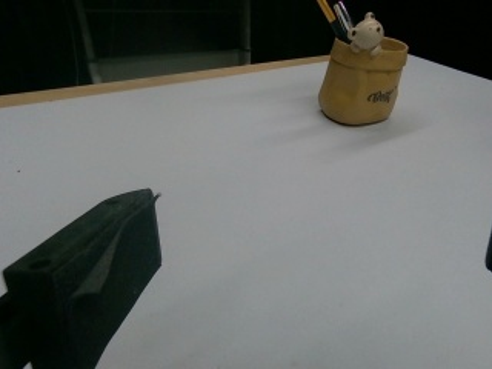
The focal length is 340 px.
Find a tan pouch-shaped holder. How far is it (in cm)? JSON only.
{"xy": [357, 94], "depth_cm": 33.0}
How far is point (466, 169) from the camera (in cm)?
29.9
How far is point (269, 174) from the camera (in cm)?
26.7
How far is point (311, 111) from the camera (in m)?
0.380
